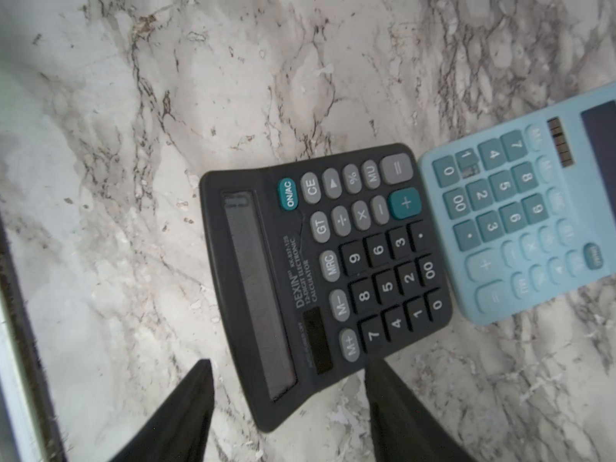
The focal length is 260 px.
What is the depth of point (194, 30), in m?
0.165
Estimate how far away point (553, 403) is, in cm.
19.6
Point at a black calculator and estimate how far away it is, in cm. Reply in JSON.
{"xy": [324, 247], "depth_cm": 14.8}
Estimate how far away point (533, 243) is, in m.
0.174
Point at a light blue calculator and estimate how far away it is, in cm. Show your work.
Position in the image: (539, 186)
Opposite edges: (519, 117), (580, 285)
Size in pixels = sqrt((580 - 519)**2 + (285 - 117)**2) = 179 px
Actual size ~ 11.7 cm
Distance = focal length * actual size / size in pixels = 260 * 11.7 / 179 = 17.0 cm
